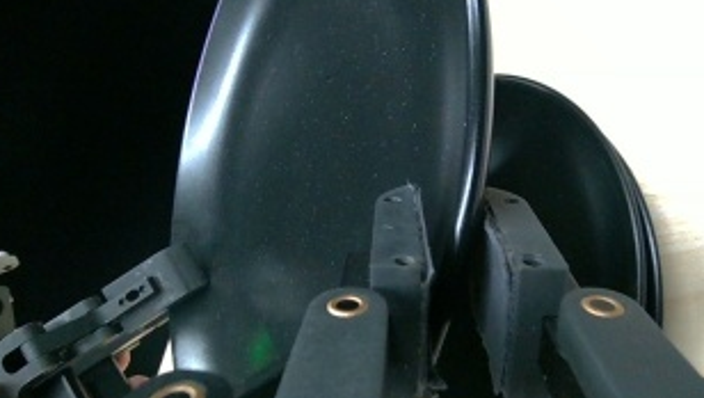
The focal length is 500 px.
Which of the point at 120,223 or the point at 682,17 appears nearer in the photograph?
the point at 682,17

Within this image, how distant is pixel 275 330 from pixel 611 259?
0.12 meters

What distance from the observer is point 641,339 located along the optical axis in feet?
0.19

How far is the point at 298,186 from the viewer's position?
0.20 meters

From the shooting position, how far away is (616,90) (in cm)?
20.6

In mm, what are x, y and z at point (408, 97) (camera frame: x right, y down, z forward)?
(18, -32, 157)

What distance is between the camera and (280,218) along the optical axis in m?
0.21

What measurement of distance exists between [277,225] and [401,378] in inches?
5.43

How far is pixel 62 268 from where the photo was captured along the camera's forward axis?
1355mm

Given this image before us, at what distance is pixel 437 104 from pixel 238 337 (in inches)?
5.01

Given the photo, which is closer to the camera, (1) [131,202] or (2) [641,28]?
(2) [641,28]

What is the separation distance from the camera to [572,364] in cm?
6.2

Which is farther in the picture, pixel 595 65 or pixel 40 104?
pixel 40 104

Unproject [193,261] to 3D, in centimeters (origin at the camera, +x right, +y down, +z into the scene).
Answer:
(-7.2, 2.9, 23.7)

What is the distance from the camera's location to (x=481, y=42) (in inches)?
3.43

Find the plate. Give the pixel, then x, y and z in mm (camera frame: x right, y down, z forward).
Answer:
[344, 126], at (-2, -27, 187)

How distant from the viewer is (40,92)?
51.26 inches

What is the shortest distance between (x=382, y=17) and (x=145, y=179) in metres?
1.41
